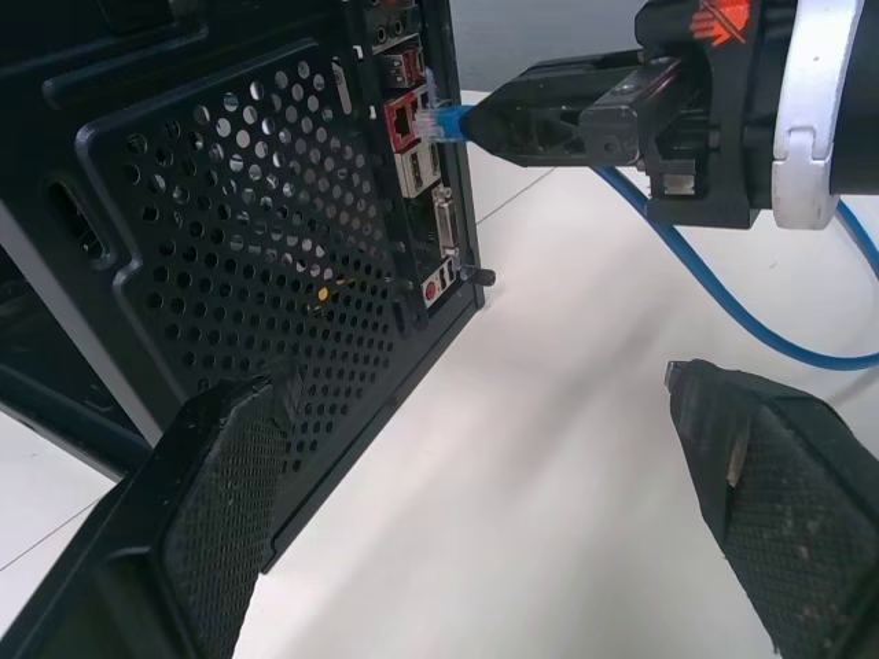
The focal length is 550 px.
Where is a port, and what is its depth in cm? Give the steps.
Location: (416, 170)
Edge pixels: (414, 146), (423, 189)
Apparent size = √((423 - 414)² + (189 - 146)²) = 44 px
Real size ≈ 1.9 cm
Distance from the camera = focal length · real size / apparent size = 550 · 1.9 / 44 = 23.8 cm
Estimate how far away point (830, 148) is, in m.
0.11
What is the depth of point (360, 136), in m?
0.20
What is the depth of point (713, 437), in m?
0.09
